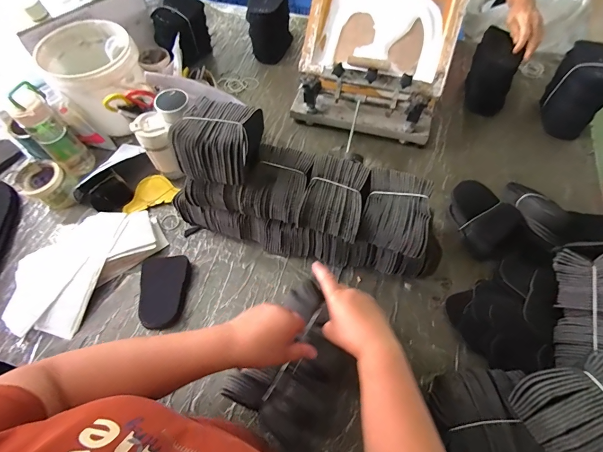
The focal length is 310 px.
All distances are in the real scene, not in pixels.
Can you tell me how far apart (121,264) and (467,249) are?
0.736 m

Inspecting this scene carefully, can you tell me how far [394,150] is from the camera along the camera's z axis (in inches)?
32.41

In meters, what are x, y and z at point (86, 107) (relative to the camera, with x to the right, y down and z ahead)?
(-0.508, -0.282, 0.742)

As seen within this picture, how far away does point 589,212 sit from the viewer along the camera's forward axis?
0.688 m

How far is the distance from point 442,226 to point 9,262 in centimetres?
94.3

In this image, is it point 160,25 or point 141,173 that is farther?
point 160,25

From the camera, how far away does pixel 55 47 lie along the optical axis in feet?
2.452

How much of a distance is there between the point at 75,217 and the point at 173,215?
227mm

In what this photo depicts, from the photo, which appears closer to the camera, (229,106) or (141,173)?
(229,106)

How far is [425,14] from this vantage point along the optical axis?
28.97 inches

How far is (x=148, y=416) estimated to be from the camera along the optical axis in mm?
278

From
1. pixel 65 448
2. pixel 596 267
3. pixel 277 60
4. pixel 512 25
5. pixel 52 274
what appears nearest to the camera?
pixel 65 448

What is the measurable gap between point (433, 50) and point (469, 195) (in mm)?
365

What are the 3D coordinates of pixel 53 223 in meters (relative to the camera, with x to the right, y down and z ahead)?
(-0.570, -0.005, 0.720)

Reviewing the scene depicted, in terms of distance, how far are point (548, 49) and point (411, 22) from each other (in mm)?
585

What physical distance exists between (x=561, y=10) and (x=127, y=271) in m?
1.421

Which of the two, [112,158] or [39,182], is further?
[112,158]

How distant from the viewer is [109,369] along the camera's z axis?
13.79 inches

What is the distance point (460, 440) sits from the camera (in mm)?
448

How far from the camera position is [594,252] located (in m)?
0.560

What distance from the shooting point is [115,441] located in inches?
9.62

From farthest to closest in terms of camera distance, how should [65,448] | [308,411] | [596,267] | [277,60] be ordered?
[277,60] → [596,267] → [308,411] → [65,448]

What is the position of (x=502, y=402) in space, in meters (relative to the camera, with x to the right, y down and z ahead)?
(0.299, 0.261, 0.464)
